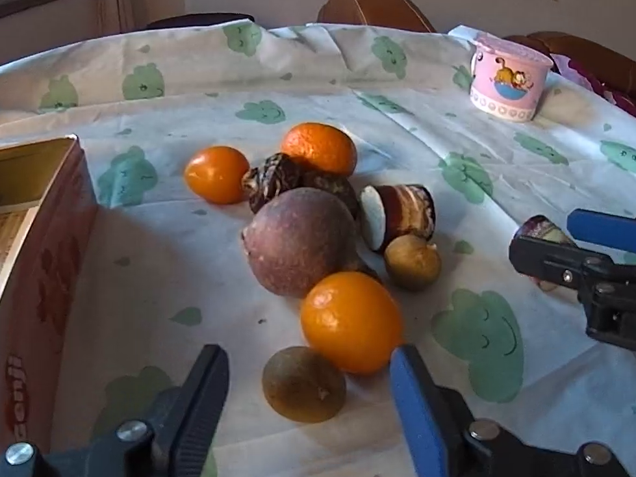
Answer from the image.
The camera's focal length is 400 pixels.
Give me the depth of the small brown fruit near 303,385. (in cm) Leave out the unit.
12.3
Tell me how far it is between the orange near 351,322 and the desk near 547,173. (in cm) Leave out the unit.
28.2
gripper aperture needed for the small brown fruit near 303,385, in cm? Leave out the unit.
2.9
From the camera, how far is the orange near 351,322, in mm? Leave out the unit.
135
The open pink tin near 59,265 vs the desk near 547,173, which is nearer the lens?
open pink tin
